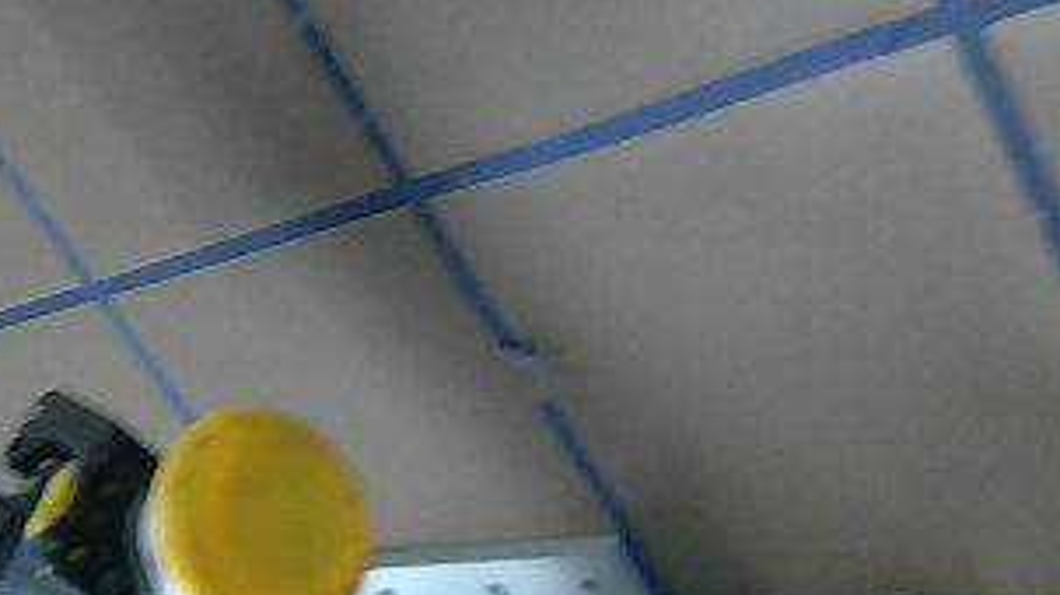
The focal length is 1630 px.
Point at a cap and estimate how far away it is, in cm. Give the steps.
Pixel: (264, 530)
Opposite edges: (148, 530), (372, 530)
Size in pixels = 372 − 148 = 224 px
Actual size ≈ 4.8 cm
Depth = focal length × actual size / size in pixels = 1630 × 4.8 / 224 = 34.9 cm
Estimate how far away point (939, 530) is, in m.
0.61
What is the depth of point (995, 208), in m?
0.51
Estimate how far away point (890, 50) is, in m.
0.50
